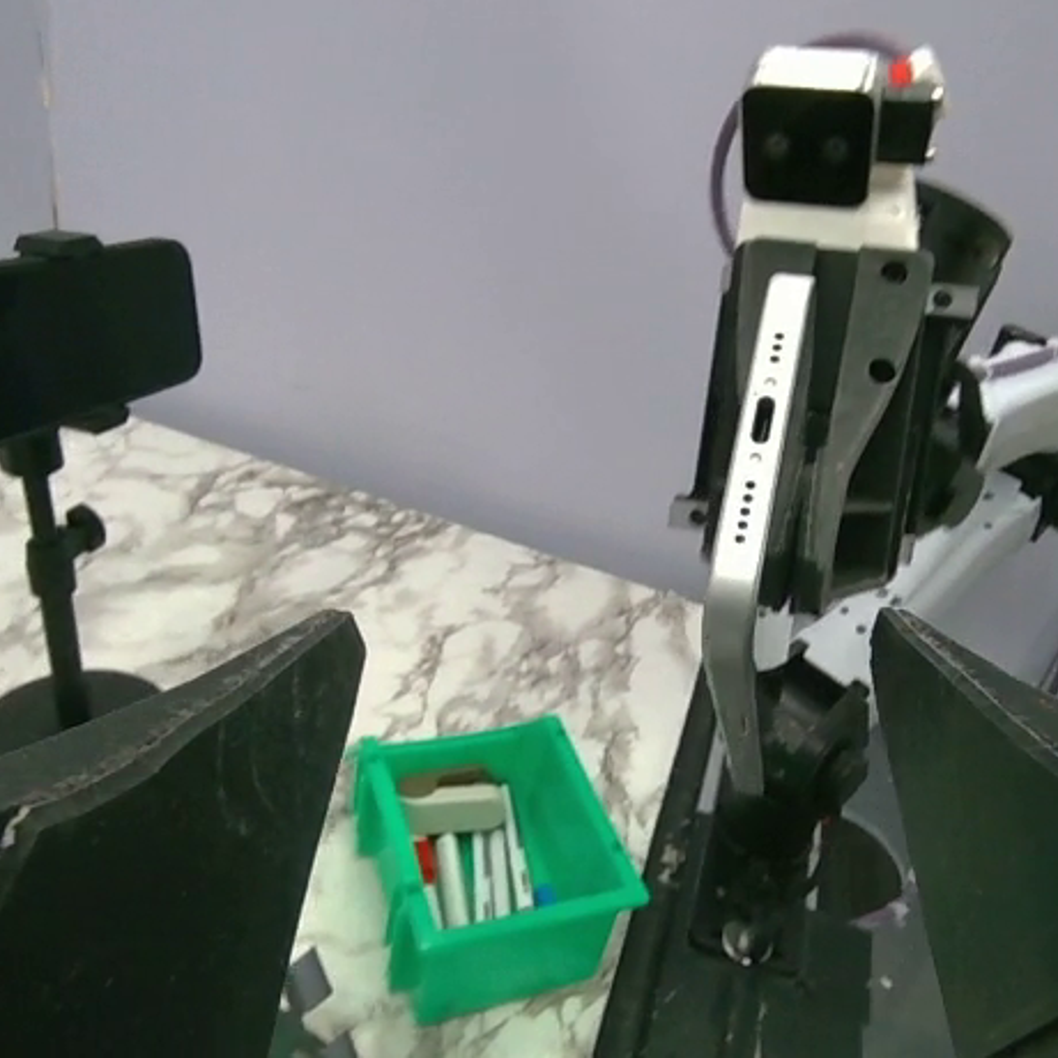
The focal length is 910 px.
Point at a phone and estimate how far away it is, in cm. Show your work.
Location: (28, 343)
Edge pixels: (43, 259), (66, 423)
Size in pixels = √((66 − 43)² + (423 − 259)²) = 166 px
Physical size ≈ 7.3 cm
Distance from the camera = focal length × physical size ÷ size in pixels = 910 × 7.3 ÷ 166 = 40.0 cm
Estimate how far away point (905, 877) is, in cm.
62.8
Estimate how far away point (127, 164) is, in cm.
82.9
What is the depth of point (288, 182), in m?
0.804
